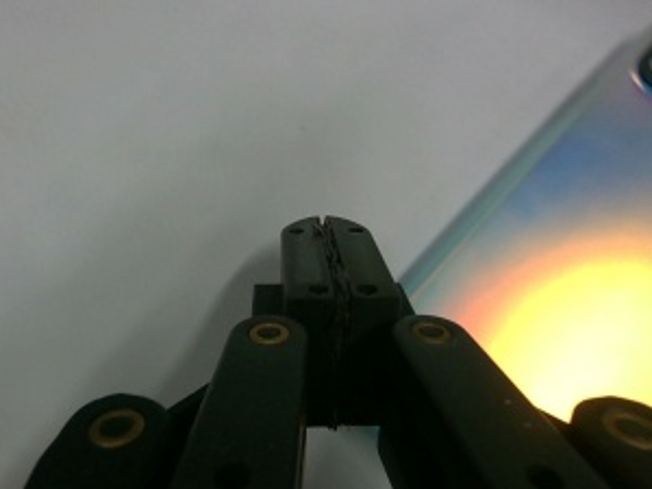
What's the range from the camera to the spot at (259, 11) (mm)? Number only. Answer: 144
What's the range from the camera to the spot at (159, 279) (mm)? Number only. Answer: 109
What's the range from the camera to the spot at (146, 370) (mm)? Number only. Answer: 101
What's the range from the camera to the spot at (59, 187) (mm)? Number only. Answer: 115
